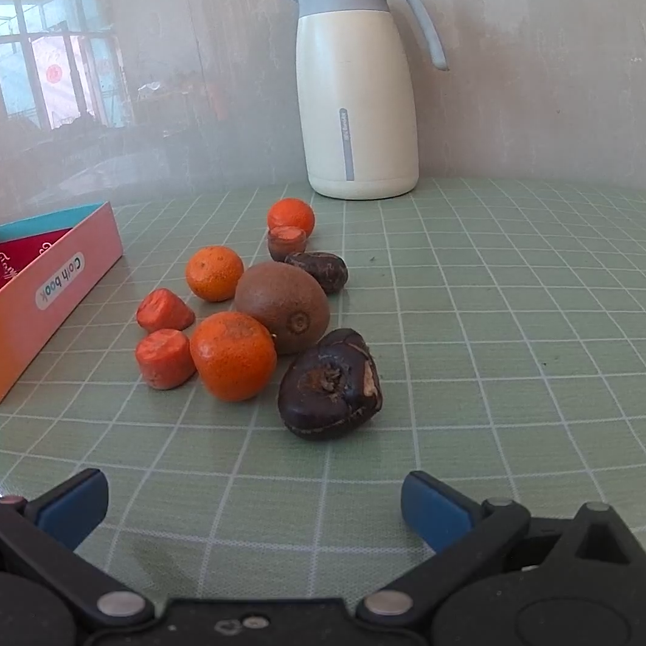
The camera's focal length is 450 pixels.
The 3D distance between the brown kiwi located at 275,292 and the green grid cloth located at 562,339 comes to 167 millimetres.
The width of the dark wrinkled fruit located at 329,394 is 45 millimetres.
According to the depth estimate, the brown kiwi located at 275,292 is 224 millimetres from the camera.
